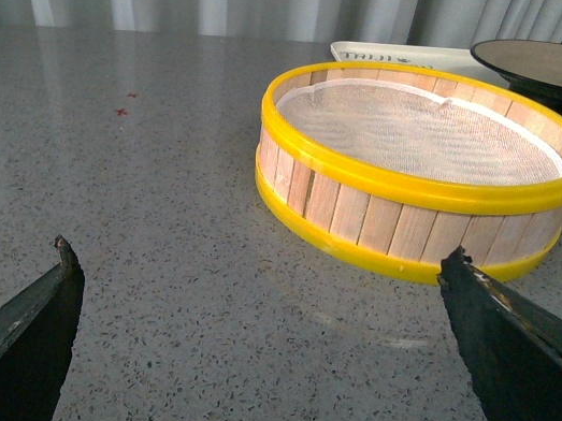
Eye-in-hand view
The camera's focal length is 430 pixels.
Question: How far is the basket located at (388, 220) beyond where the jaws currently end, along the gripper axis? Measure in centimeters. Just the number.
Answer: 11.7

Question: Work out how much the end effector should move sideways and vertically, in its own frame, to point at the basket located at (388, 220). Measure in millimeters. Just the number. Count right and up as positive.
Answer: (+85, -68)

